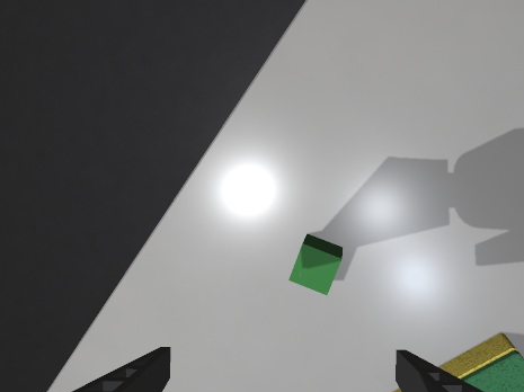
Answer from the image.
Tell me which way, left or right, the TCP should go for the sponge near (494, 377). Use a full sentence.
Aligning the TCP with the sponge near (494, 377) requires a shift to the right.
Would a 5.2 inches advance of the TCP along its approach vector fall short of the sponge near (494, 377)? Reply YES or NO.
NO
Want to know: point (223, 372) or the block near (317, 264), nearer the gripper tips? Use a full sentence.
Of point (223, 372) and the block near (317, 264), the fingers are closer to the block near (317, 264).
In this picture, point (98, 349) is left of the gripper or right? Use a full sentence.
To line up with point (98, 349), the gripper must shift left.
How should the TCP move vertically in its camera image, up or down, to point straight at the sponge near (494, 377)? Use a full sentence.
The gripper, to aim squarely at the sponge near (494, 377), must move in the image down.
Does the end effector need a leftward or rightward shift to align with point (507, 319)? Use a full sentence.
To bring the tool in line with point (507, 319), nudge it right.
